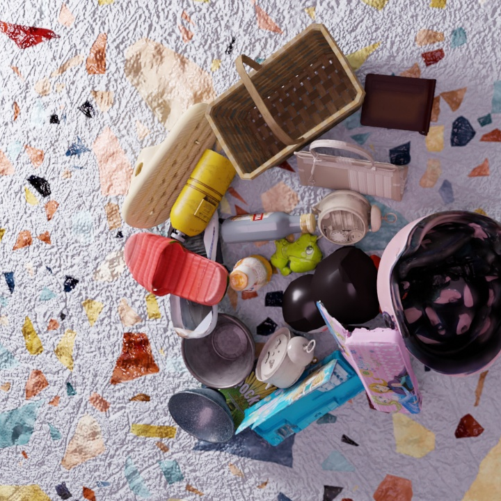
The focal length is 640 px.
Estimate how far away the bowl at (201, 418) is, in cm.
119.4
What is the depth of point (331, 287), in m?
1.022
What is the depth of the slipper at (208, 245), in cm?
117.8
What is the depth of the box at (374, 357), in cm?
101.2
